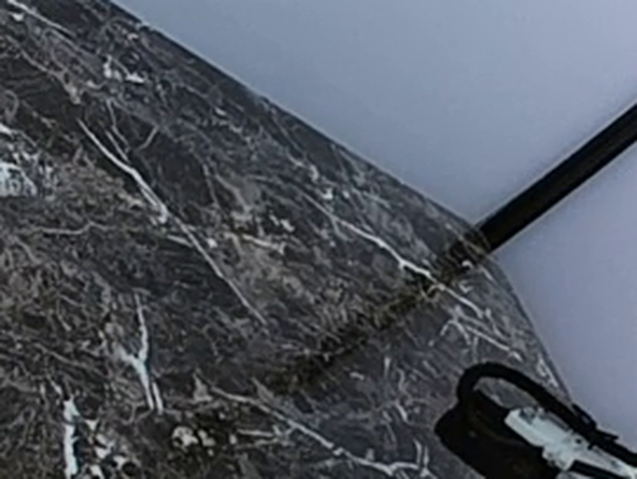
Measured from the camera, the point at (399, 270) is 736 millimetres away.
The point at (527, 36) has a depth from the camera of 830 millimetres.
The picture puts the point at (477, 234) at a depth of 1019 millimetres.
